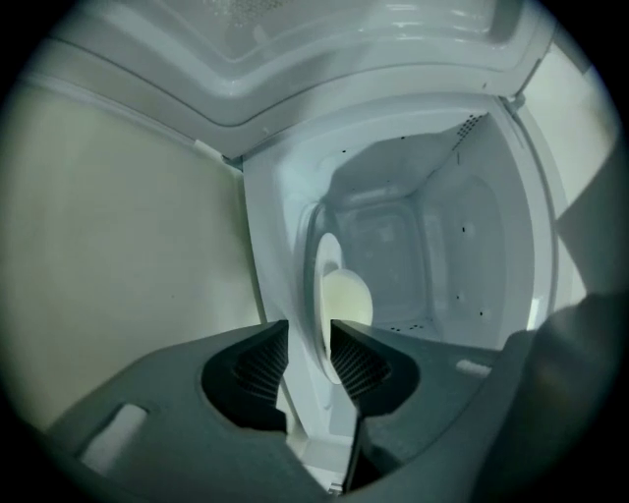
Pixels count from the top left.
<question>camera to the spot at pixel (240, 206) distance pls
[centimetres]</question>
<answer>approximately 12.8 centimetres</answer>
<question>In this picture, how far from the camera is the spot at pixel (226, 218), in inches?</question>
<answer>approximately 4.4 inches</answer>
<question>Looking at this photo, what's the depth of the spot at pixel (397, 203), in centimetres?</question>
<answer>approximately 30.1 centimetres</answer>
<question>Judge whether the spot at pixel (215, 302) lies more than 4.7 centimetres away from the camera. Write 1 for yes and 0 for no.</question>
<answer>1</answer>
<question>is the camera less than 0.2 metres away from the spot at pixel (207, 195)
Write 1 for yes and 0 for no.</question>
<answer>1</answer>
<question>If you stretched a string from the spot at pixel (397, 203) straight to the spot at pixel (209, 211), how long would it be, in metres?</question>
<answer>approximately 0.347 metres</answer>
